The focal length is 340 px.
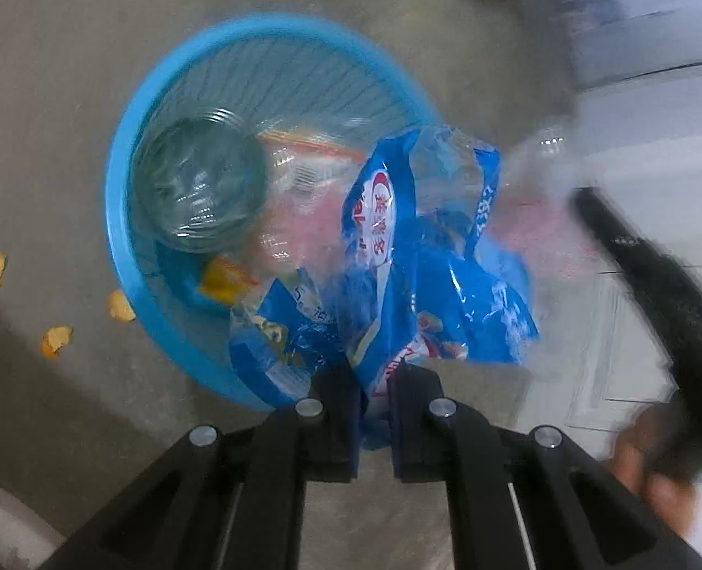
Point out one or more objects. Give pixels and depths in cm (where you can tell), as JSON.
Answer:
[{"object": "clear plastic bottle", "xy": [199, 188]}, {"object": "round blue basket", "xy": [124, 166], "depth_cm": 14.0}, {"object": "crumpled blue snack bag", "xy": [432, 260]}]

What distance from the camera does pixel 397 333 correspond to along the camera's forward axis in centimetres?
9.3

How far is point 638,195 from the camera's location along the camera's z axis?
0.886 m

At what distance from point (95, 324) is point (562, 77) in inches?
83.92

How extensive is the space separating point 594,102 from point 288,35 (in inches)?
78.82

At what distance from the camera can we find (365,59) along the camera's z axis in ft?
0.727

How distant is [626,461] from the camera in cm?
11.4

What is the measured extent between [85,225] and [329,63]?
0.912 ft

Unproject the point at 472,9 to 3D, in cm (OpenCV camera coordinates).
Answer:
(36.3, -85.1, 74.7)

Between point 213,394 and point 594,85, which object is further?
point 594,85

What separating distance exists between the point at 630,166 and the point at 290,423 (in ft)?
4.946

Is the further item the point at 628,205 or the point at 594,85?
the point at 594,85

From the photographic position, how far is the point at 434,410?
0.257 feet

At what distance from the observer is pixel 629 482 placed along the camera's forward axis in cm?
10.8

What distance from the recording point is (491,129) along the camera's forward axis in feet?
2.372

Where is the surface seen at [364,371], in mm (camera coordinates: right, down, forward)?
(4, 25, 97)

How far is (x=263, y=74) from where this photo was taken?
0.702 feet

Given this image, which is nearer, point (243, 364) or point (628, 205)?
point (243, 364)
